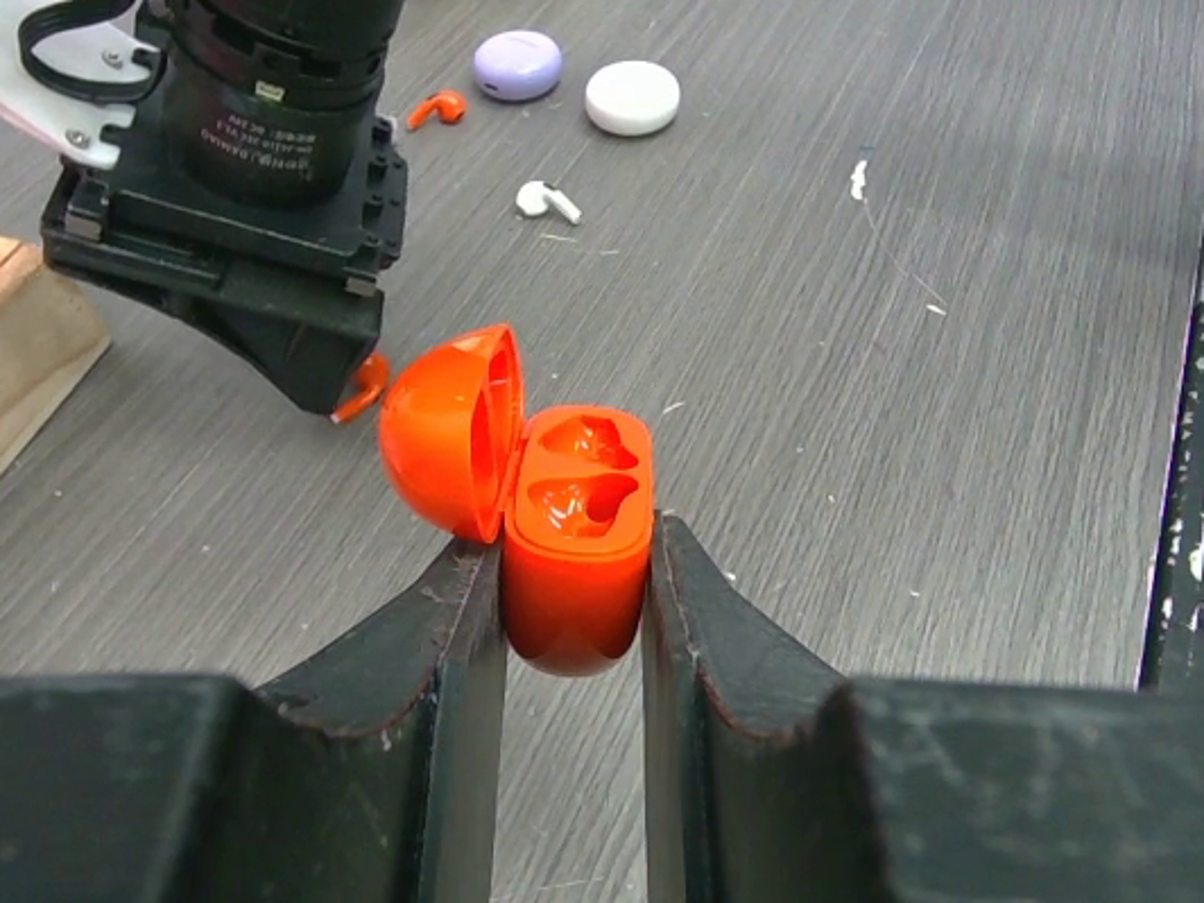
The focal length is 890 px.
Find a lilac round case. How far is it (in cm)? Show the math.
Location: (517, 64)
Endpoints: (474, 66), (560, 66)
Span in the image = 560 - 474 = 86 px
Real span ≈ 4.7 cm
Distance from the camera = focal length * real span / span in the image = 890 * 4.7 / 86 = 48.6 cm
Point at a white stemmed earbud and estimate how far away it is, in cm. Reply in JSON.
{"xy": [537, 200], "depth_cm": 42.3}
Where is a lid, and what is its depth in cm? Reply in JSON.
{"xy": [451, 422], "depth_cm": 11.4}
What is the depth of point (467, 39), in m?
0.529
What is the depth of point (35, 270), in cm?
33.9
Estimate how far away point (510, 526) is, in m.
0.118
